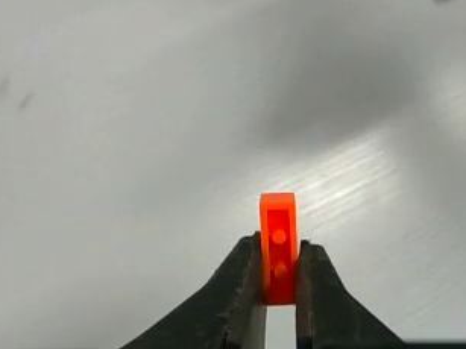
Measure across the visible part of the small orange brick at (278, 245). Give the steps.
Actual size ≈ 2.5 cm
Edges: (277, 193), (281, 303)
Apparent size = √((281 − 277)² + (303 − 193)²) = 110 px
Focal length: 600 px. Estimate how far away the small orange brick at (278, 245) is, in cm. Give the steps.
Depth = focal length × actual size ÷ apparent size = 600 × 2.5 ÷ 110 = 13.6 cm
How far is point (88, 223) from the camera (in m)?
0.374
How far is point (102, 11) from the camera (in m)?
0.391
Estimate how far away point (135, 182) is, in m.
0.382
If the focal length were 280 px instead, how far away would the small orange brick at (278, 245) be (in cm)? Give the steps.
Depth = focal length × actual size ÷ apparent size = 280 × 2.5 ÷ 110 = 6.4 cm
